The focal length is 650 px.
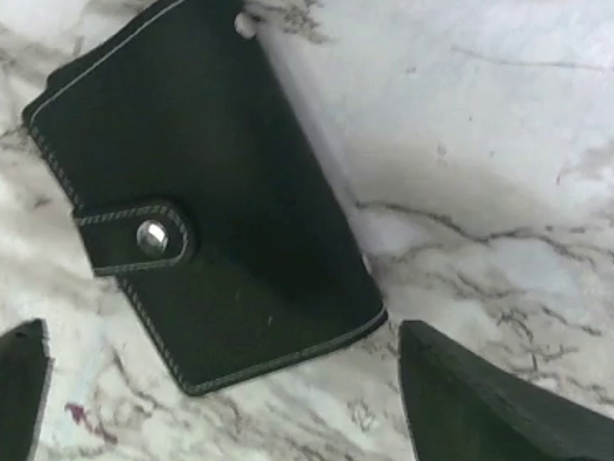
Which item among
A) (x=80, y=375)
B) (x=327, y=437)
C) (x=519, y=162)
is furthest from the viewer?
(x=80, y=375)

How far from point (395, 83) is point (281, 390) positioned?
105 mm

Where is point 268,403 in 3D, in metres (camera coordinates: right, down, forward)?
(-0.013, 0.059, 0.218)

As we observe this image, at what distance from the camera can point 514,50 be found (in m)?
0.165

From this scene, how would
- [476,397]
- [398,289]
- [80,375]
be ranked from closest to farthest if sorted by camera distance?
[476,397], [398,289], [80,375]

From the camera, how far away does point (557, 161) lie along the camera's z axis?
17.0 centimetres

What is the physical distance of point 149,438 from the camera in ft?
0.785

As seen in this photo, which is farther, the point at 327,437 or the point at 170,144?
the point at 327,437

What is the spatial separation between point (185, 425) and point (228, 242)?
8.7 cm

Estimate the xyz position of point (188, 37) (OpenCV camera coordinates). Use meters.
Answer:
(-0.031, -0.050, 0.169)

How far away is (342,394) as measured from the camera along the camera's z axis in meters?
0.209

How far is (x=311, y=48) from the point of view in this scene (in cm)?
17.8

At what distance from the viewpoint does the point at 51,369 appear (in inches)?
9.55

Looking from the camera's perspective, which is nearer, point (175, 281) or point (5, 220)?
point (175, 281)

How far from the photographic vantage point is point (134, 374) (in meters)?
0.231

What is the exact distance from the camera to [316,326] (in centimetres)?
18.3

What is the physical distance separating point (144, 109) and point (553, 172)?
0.109 meters

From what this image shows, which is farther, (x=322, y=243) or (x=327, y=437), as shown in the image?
(x=327, y=437)

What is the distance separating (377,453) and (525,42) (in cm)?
13.1

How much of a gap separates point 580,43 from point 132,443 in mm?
200

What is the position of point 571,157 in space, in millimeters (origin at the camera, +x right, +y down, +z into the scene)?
(66, -18, 168)

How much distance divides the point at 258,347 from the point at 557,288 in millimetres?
84

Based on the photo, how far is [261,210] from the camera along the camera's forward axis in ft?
0.583
